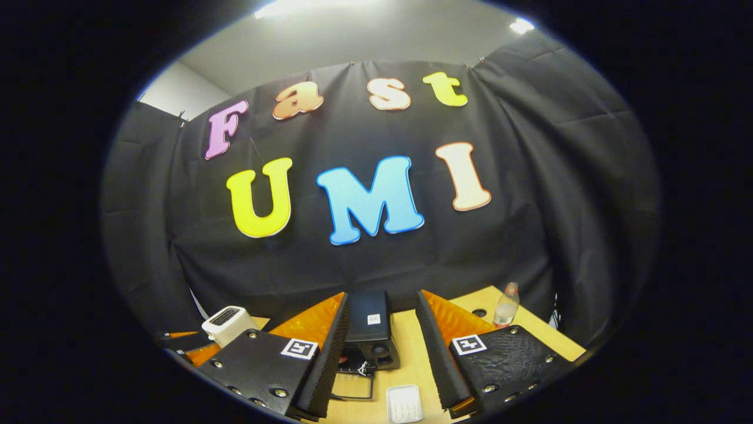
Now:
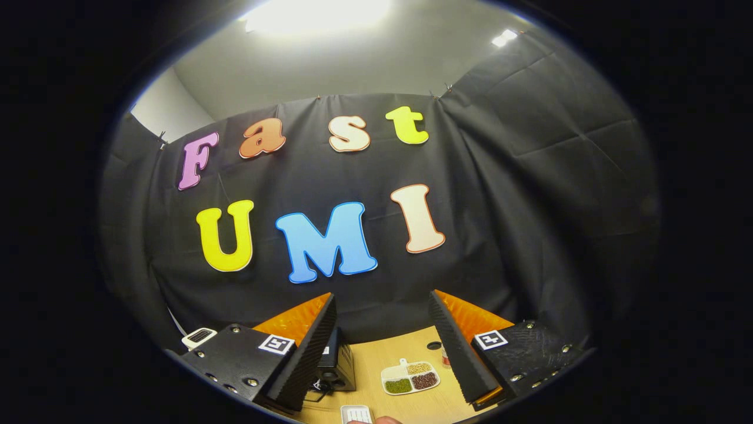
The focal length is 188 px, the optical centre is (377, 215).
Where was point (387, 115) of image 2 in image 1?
[424, 79]
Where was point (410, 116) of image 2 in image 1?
[448, 81]
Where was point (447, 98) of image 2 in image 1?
[481, 68]
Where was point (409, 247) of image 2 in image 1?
[456, 204]
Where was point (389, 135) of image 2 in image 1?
[429, 97]
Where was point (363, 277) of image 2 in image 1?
[408, 236]
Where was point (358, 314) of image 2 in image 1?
[403, 276]
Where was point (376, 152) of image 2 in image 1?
[417, 111]
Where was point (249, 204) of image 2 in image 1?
[288, 161]
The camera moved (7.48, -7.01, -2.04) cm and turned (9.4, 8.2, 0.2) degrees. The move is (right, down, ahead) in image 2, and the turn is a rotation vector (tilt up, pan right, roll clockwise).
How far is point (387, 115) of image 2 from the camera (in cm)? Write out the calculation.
In image 1: (424, 79)
Lens distortion: too large to triangulate
Depth by eye ~ 84.7 cm
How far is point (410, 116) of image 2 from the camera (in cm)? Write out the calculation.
In image 1: (448, 81)
Lens distortion: too large to triangulate
Depth by eye ~ 87.9 cm
